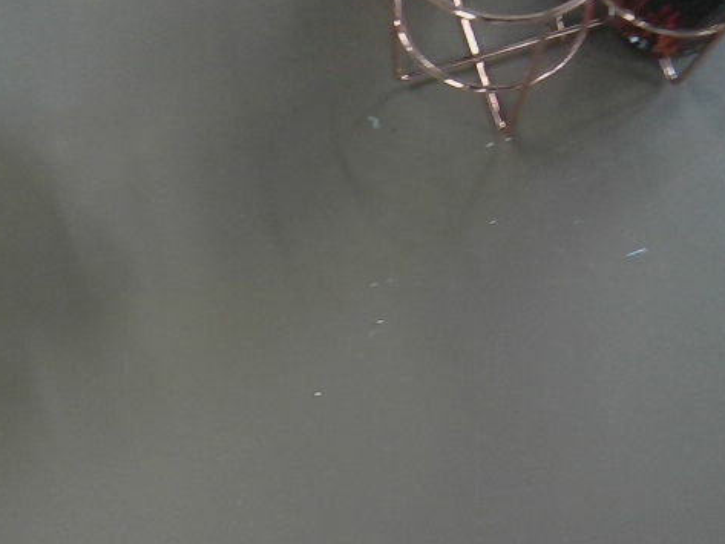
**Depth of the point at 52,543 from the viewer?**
Approx. 13.9 inches

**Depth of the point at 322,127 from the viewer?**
Approx. 15.1 inches

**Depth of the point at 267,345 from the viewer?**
Approx. 14.3 inches

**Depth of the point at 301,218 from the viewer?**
Approx. 14.8 inches

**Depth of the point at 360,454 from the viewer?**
Approx. 13.8 inches

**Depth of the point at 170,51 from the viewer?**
Approx. 15.7 inches

